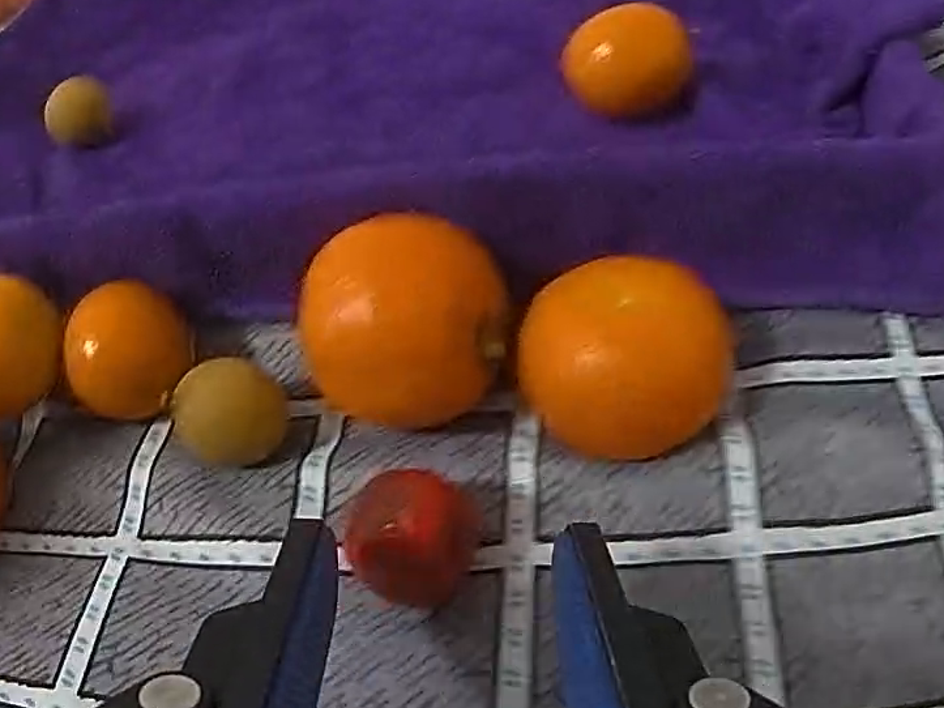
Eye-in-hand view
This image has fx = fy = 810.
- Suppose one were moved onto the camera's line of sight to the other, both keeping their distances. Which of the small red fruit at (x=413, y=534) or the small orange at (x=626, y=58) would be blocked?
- The small orange.
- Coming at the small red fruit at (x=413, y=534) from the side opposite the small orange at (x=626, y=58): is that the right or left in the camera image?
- Left.
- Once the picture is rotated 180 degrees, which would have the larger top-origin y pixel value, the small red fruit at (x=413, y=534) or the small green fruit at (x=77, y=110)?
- The small green fruit.
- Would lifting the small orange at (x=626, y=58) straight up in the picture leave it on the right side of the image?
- Yes.
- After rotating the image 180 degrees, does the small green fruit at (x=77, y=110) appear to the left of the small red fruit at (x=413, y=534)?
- No.
